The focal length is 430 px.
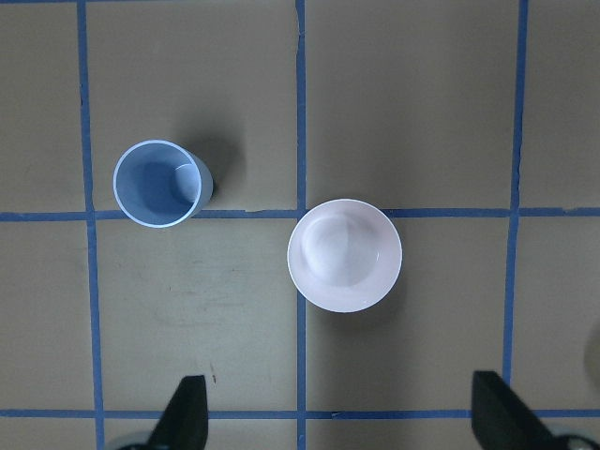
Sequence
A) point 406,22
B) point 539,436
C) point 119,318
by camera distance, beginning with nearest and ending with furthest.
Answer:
point 539,436 → point 406,22 → point 119,318

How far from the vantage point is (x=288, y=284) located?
1.635ft

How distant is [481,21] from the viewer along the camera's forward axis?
471 millimetres

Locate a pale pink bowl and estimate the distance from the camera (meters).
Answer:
[345, 253], 0.491 meters

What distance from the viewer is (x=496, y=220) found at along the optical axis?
49.0 centimetres

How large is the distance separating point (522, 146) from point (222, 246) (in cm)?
35.4

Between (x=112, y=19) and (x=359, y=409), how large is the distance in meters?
0.520

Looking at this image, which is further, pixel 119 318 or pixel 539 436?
pixel 119 318

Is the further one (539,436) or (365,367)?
(365,367)

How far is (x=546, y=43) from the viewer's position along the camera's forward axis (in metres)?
0.472

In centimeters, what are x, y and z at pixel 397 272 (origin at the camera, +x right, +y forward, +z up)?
(9.9, 44.9, -4.7)

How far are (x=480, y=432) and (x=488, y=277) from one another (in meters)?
0.389

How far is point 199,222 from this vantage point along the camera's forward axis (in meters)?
0.494

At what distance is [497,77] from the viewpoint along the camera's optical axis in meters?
0.476

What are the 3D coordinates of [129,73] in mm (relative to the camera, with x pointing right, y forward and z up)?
(-190, 479, 169)

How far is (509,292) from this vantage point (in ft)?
1.630

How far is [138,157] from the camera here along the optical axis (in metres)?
0.411

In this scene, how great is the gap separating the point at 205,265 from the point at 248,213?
0.257ft
